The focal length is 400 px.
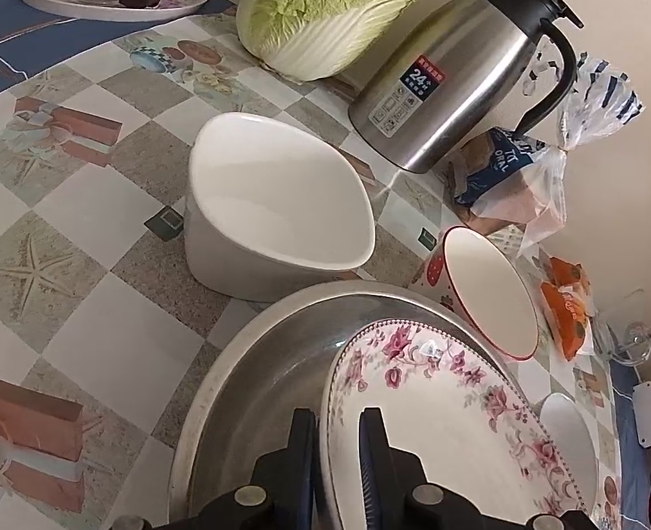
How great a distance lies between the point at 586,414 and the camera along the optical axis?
390 mm

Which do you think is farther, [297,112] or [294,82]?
[294,82]

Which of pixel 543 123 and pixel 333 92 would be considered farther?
pixel 333 92

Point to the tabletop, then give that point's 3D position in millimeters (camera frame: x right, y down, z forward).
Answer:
(33, 236), at (-158, -22, 172)

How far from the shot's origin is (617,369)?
0.53 meters

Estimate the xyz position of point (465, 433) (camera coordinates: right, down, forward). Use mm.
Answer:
(72, 85, 180)

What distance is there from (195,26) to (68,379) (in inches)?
15.87

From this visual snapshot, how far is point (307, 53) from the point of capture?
1.185ft

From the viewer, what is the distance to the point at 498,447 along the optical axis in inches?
7.26

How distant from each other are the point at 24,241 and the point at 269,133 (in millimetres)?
156

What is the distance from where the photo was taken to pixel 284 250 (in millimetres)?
263

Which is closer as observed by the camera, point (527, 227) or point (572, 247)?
point (527, 227)

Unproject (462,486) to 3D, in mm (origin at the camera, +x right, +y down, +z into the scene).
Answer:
(65, 102, 156)

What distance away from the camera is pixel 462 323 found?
0.733ft

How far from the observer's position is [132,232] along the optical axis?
20.8 centimetres

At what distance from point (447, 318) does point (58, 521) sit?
8.78 inches

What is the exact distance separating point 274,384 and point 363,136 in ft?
1.13

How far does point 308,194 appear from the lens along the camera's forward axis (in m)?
0.26
